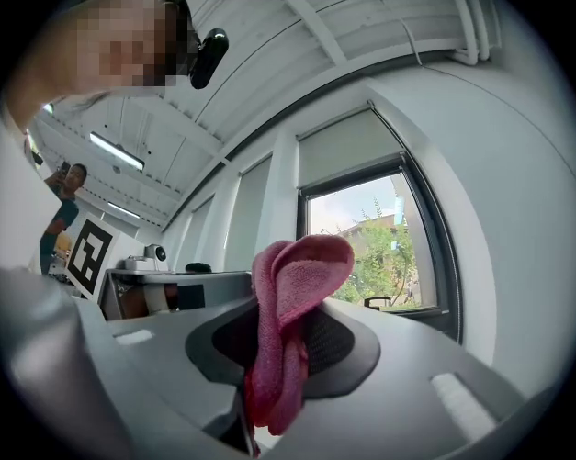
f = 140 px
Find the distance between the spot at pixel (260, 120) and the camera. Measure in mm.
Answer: 1179 mm from the camera.
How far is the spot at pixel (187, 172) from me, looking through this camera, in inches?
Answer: Around 81.5 in.
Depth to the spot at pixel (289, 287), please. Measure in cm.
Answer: It's 8.5 cm away.
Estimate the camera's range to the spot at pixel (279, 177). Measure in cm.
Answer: It's roughly 82.5 cm from the lens.
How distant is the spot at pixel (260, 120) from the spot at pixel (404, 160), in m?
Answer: Around 1.318 m.
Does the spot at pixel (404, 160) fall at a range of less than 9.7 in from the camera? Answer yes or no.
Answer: no
